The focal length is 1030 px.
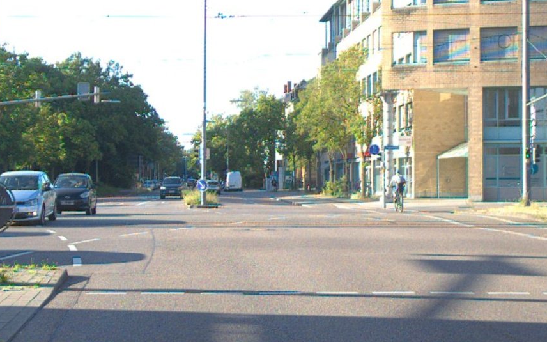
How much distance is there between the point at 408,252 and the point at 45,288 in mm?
7607

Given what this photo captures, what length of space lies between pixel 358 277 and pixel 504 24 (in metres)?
52.9

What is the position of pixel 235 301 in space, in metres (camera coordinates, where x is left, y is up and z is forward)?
(0.43, -1.40, 11.63)

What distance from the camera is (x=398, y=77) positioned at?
66.3 m

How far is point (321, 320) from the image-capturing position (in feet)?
33.7

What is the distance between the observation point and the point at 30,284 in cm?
1294

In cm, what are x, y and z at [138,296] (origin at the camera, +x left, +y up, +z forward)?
(158, -140, 1197)

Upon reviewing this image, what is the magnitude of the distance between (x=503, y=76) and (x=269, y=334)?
5717 cm

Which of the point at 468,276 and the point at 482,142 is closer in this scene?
the point at 468,276

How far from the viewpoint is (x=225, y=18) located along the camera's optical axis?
30276 millimetres

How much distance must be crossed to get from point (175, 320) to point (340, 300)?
2.46 metres

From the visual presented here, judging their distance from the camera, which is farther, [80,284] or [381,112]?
[381,112]

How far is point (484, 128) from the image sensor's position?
215 feet

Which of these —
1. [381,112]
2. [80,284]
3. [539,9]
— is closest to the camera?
[80,284]

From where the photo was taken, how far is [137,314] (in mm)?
10575

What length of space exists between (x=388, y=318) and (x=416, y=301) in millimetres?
1360

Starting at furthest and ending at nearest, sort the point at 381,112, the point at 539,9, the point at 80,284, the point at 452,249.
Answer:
the point at 381,112, the point at 539,9, the point at 452,249, the point at 80,284

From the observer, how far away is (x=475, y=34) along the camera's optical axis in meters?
64.9

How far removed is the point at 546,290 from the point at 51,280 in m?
6.23

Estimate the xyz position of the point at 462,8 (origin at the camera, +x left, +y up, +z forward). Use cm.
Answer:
(-1179, 969, 6511)

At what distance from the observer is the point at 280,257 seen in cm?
1713

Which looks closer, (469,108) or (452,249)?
(452,249)

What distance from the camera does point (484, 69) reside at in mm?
64720
